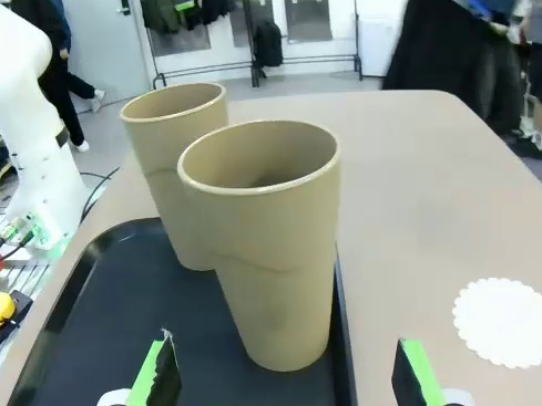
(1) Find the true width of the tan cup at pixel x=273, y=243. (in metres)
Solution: Somewhere near 0.07 m.
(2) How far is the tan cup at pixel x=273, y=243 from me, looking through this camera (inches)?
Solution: The tan cup at pixel x=273, y=243 sits about 8 in away.
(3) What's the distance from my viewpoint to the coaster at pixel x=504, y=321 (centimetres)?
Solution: Estimated at 29 cm.
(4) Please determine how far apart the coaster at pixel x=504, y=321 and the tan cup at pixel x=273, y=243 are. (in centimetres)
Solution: Best guess: 22 cm.
